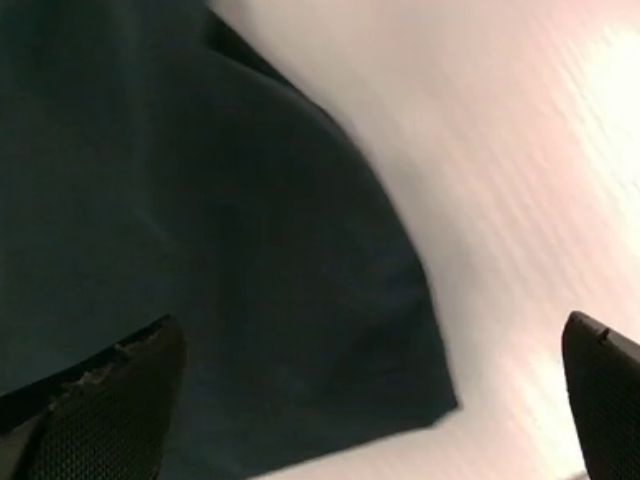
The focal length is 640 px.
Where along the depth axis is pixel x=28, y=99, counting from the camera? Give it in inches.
Close to 8.4 inches.
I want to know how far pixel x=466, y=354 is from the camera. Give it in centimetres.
Estimated at 20.6 centimetres.
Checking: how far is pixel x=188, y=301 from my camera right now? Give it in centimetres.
That's 21.6 centimetres.
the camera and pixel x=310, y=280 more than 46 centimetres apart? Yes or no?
no
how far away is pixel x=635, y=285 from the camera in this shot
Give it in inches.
I'd say 7.6 inches.
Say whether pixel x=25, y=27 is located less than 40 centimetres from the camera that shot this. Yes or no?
yes
